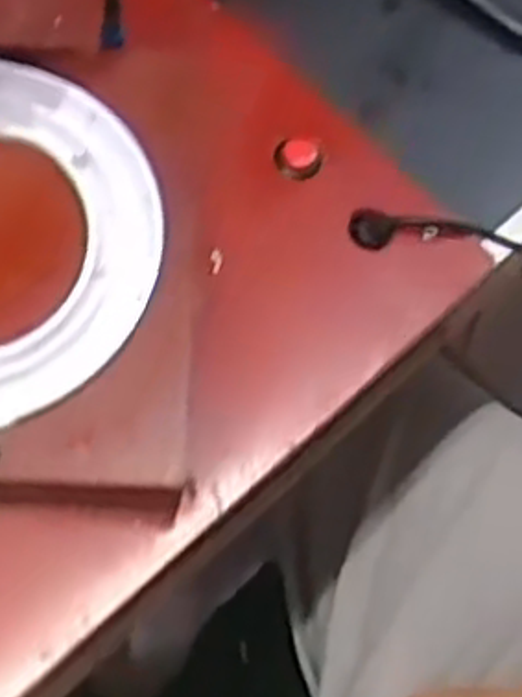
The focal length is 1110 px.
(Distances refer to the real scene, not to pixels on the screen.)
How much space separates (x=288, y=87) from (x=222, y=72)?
0.032 meters

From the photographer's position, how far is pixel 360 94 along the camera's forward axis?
509mm

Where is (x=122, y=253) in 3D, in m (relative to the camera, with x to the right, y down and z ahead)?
(-0.046, -0.032, 0.369)

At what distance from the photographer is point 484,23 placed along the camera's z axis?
52.4cm

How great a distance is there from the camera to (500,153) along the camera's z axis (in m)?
0.494

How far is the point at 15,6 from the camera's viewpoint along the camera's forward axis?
1.454 ft

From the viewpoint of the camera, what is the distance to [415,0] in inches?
20.50

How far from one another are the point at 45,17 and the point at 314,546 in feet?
1.163

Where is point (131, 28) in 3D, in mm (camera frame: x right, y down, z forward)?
(-50, -124, 419)

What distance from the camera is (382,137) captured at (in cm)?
49.9

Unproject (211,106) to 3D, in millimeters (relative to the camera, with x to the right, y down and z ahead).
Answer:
(-19, -95, 428)

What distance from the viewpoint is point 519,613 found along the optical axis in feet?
2.061

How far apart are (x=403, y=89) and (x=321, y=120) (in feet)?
0.293

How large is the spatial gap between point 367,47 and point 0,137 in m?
0.207

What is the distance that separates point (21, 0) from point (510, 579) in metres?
0.396

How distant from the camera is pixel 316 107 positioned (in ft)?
1.453

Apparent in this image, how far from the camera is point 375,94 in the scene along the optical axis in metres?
0.510
